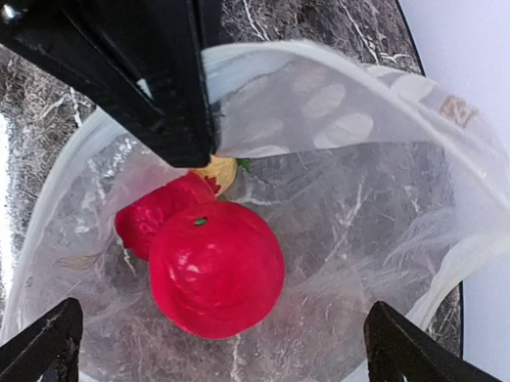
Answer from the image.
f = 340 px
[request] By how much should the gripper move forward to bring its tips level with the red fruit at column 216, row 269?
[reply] Something like 4.7 centimetres.
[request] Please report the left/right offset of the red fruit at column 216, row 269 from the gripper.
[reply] Estimate: 0.4 centimetres left.
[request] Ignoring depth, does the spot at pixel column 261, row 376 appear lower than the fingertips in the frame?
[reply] Yes.
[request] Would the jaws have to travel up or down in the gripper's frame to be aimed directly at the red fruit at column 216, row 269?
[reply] It's down.
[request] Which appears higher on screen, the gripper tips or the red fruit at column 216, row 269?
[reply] The red fruit at column 216, row 269 is higher in the 2D image.
